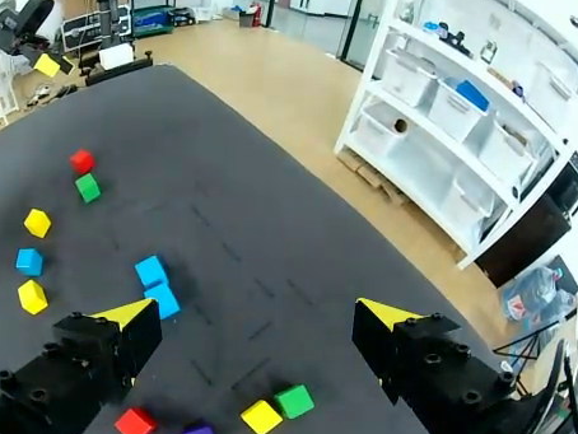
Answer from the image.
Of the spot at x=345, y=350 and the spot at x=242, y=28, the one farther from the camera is the spot at x=242, y=28.
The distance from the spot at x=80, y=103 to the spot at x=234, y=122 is 425 millimetres.
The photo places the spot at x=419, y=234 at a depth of 1459 millimetres.
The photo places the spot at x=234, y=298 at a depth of 321 millimetres.
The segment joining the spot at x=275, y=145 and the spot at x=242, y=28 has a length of 3692 millimetres.
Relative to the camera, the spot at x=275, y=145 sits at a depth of 515 millimetres.
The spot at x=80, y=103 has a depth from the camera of 489 millimetres.
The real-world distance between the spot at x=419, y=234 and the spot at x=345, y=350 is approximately 1347 millimetres.
